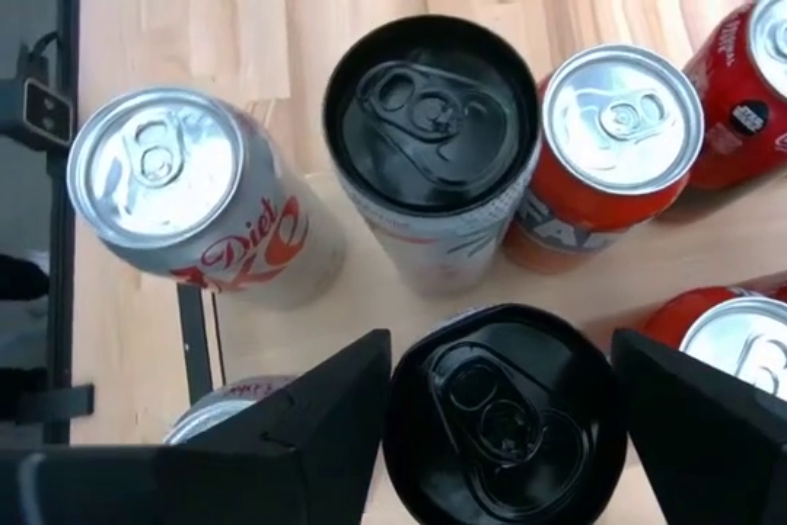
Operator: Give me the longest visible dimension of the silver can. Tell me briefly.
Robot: Maybe 0.123 m.
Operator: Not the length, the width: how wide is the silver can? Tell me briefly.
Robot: About 0.061 m, judging by the image.
